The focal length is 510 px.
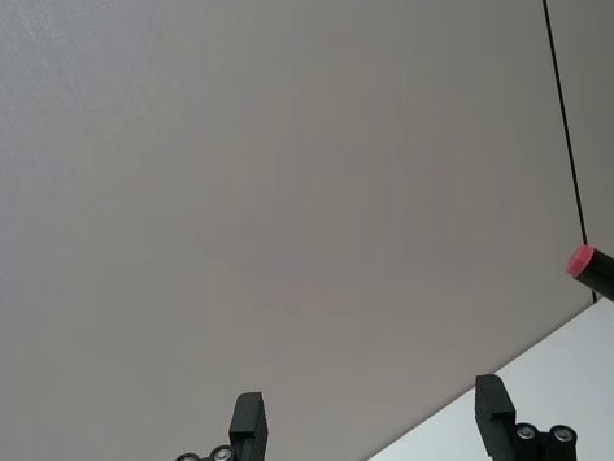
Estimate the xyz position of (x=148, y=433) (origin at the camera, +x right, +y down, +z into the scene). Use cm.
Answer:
(-9.5, 12.3, 31.7)

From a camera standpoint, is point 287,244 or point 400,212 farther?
point 400,212

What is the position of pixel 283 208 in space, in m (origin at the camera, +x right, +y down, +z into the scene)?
(-0.015, -0.014, 0.337)

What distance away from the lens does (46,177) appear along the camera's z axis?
281mm

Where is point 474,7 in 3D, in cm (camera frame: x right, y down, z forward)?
(12.8, -17.1, 38.0)

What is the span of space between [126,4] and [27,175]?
10.6 centimetres

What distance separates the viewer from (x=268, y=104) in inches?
12.78

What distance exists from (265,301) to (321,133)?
11.7 centimetres

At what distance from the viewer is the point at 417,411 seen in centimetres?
40.1

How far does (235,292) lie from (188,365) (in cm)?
5.2

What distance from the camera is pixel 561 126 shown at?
43.3 centimetres

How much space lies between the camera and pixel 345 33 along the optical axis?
340 mm

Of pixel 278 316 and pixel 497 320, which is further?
pixel 497 320

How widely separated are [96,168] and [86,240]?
0.133ft

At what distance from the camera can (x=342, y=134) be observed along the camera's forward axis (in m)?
0.348

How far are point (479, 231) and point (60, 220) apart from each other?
11.81 inches

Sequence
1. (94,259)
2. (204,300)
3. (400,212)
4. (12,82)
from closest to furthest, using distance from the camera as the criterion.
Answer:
(12,82)
(94,259)
(204,300)
(400,212)

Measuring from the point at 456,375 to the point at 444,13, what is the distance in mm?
286

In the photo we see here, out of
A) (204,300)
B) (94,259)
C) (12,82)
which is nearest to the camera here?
(12,82)

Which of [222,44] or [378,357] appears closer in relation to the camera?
[222,44]

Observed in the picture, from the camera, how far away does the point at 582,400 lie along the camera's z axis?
375 mm

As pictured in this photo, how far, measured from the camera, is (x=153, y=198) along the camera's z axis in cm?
30.4

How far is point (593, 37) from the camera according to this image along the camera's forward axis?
436mm
